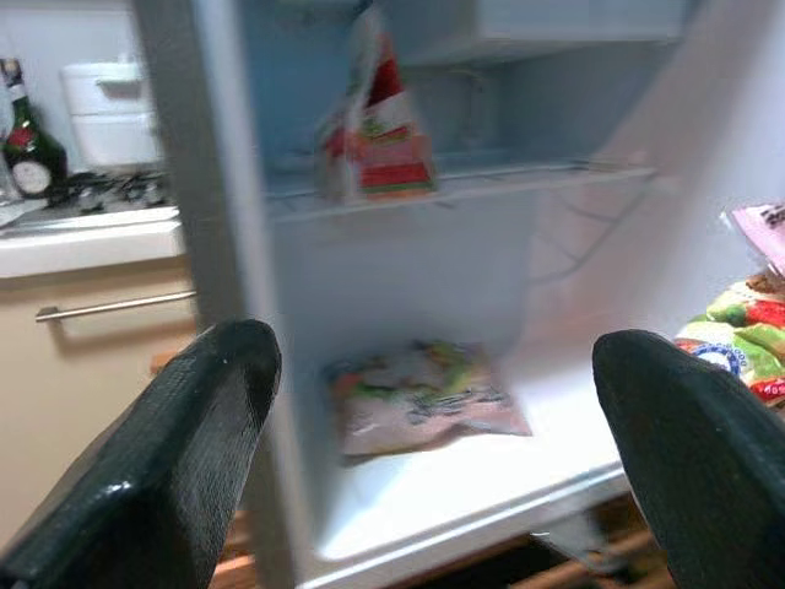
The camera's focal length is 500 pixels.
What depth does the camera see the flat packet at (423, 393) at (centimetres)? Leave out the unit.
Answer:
41.3
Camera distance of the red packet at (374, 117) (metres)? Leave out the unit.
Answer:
0.324
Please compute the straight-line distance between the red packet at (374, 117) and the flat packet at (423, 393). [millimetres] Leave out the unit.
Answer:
219
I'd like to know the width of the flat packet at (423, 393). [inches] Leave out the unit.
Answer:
5.8
